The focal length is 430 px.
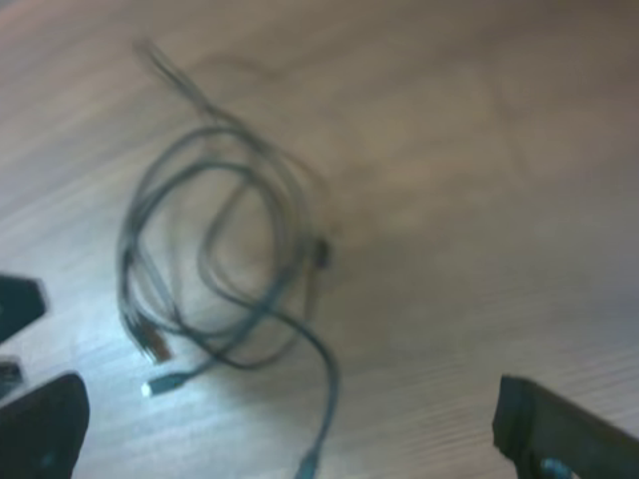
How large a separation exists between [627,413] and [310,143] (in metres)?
0.264

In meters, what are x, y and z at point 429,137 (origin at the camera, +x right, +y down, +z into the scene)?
(0.077, -0.072, 0.309)

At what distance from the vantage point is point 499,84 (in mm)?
303

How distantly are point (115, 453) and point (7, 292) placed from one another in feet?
0.774

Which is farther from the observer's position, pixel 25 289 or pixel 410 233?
pixel 410 233

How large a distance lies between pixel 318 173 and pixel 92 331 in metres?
0.230

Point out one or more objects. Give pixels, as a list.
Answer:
- cables (221,253)

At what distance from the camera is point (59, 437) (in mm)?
80

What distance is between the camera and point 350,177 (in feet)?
1.045

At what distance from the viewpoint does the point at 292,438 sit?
29.8cm

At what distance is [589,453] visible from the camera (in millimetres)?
69

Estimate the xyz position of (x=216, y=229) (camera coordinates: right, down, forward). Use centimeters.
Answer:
(-8.2, -0.8, 33.9)

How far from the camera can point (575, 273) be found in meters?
0.273

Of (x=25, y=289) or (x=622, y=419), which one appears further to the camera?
(x=622, y=419)

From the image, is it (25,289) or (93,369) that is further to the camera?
(93,369)

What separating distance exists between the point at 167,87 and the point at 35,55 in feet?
0.562

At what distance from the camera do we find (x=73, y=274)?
36.6 centimetres

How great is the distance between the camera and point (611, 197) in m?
0.275
